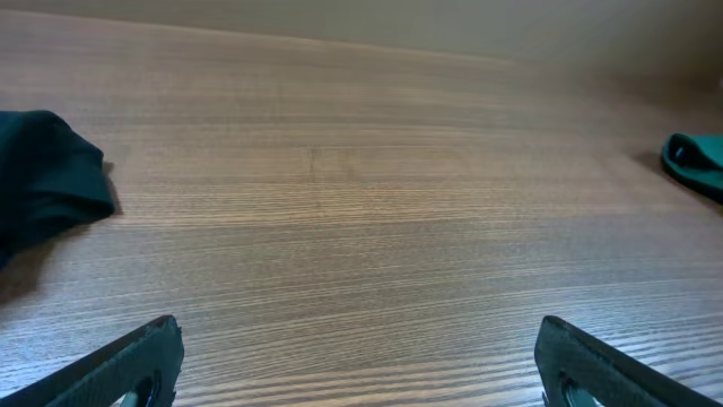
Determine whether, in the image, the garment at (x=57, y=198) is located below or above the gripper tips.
above

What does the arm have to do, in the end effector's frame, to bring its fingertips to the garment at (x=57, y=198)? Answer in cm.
20.6 to the left, 3.2 down, 15.0 forward

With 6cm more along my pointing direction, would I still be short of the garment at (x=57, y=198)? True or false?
true

